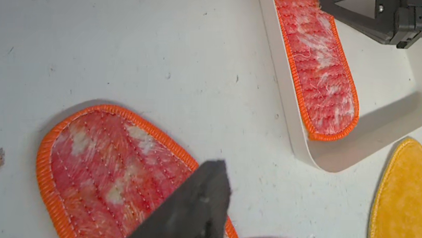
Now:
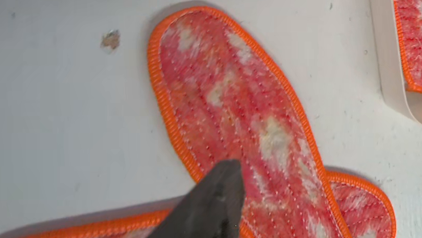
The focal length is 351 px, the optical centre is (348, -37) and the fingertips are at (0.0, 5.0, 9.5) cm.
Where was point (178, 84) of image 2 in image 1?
[72, 190]
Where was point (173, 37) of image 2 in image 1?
[65, 143]
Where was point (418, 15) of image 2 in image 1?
[317, 66]
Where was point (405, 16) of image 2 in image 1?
[303, 69]
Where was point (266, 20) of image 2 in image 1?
[169, 105]
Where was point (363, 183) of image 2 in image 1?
out of view
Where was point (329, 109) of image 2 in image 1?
[243, 180]
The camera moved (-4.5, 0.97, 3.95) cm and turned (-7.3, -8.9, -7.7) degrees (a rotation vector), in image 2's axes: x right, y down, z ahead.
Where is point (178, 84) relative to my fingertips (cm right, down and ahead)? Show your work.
Same point in image 1: (72, 190)
Lens distortion: small
With the camera's turn undone = (72, 190) rotated by (7.3, 8.9, 7.7) degrees = (144, 84)
Shift in x = 144 - 178 = -34 px
Pixels from centre = 144 - 348 = -204 px
Depth = (focal length · move right - pixels from centre · move ahead) / shift = (351 · (-4.5) - (-204) · 3.95) / (-34) = (-1579.5 - (-805.8)) / (-34) = -773.7 / (-34) = 22.8 cm
Right of the camera ≈ -11.2 cm
Down from the camera ≈ 7.4 cm
From the fingertips = (right, down, depth) - fingertips = (-11.2, 7.4, 22.8) - (0.0, 5.0, 9.5) = (-11.2, 2.4, 13.3) cm
Would closing now pinch that exact spot? no
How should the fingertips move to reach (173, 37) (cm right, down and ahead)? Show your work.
Same point in image 1: (65, 143)
Lens distortion: small
With the camera's turn undone = (65, 143) rotated by (7.3, 8.9, 7.7) degrees = (140, 45)
Shift in x = 140 - 173 = -33 px
Pixels from centre = 140 - 348 = -208 px
Depth = (focal length · move right - pixels from centre · move ahead) / shift = (351 · (-4.5) - (-208) · 3.95) / (-33) = (-1579.5 - (-821.6)) / (-33) = -757.9 / (-33) = 23.0 cm
Right of the camera ≈ -11.6 cm
Down from the camera ≈ 4.6 cm
From the fingertips = (right, down, depth) - fingertips = (-11.6, 4.6, 23.0) - (0.0, 5.0, 9.5) = (-11.6, -0.4, 13.5) cm
Would closing now pinch that exact spot? no
